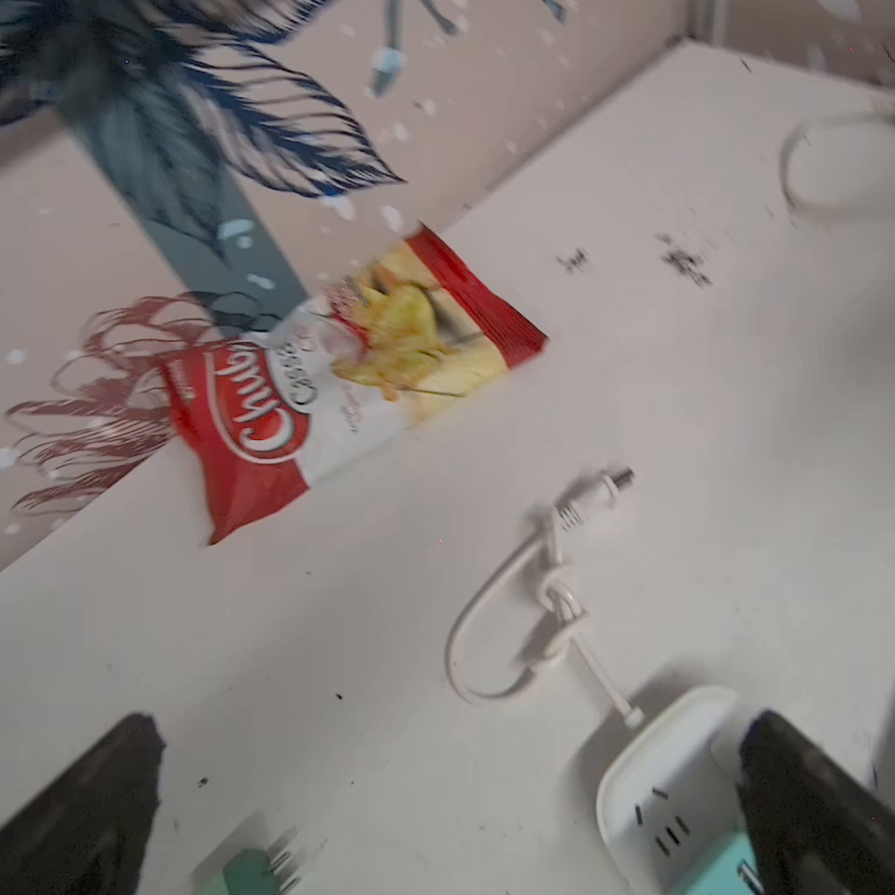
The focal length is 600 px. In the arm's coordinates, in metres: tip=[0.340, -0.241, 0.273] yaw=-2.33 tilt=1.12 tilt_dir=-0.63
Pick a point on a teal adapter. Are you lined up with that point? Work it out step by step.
Teal adapter: pixel (717, 892)
Going straight down, the gripper lands at: (580, 833)
Error right in the image ≈ 0.055 m
Error up in the image ≈ -0.021 m
Image right, in the arm's axes = (cos(yaw), sin(yaw)) = (cos(-2.33), sin(-2.33)) = (-0.688, -0.725)
Image up, in the arm's axes = (-sin(yaw), cos(yaw)) = (0.725, -0.688)
Move = error right × image right + error up × image up = 0.055 × (-0.688, -0.725) + (-0.021) × (0.725, -0.688) = (-0.053, -0.025) m
New position = tip + move = (0.340, -0.241) + (-0.053, -0.025) = (0.287, -0.266) m
Distance to move = √((-0.053)² + (-0.025)²) = 0.059 m
Lined up (within 0.02 m)? 0.059 ≥ 0.02, so no
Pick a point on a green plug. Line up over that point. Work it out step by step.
Green plug: pixel (237, 892)
Going straight down, the gripper lands at: (580, 833)
Error right in the image ≈ -0.174 m
Error up in the image ≈ -0.020 m
Image right, in the arm's axes = (cos(yaw), sin(yaw)) = (cos(-2.33), sin(-2.33)) = (-0.688, -0.725)
Image up, in the arm's axes = (-sin(yaw), cos(yaw)) = (0.725, -0.688)
Move = error right × image right + error up × image up = -0.174 × (-0.688, -0.725) + (-0.020) × (0.725, -0.688) = (0.105, 0.140) m
New position = tip + move = (0.340, -0.241) + (0.105, 0.140) = (0.445, -0.101) m
Distance to move = √(0.105² + 0.140²) = 0.175 m
Lined up to begin with (within 0.02 m)? 0.175 ≥ 0.02, so no
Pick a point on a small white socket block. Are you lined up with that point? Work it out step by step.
Small white socket block: pixel (649, 790)
Going straight down, the gripper lands at: (580, 833)
Error right in the image ≈ 0.037 m
Error up in the image ≈ 0.015 m
Image right, in the arm's axes = (cos(yaw), sin(yaw)) = (cos(-2.33), sin(-2.33)) = (-0.688, -0.725)
Image up, in the arm's axes = (-sin(yaw), cos(yaw)) = (0.725, -0.688)
Move = error right × image right + error up × image up = 0.037 × (-0.688, -0.725) + 0.015 × (0.725, -0.688) = (-0.015, -0.037) m
New position = tip + move = (0.340, -0.241) + (-0.015, -0.037) = (0.325, -0.278) m
Distance to move = √((-0.015)² + (-0.037)²) = 0.040 m
Lined up (within 0.02 m)? 0.040 ≥ 0.02, so no
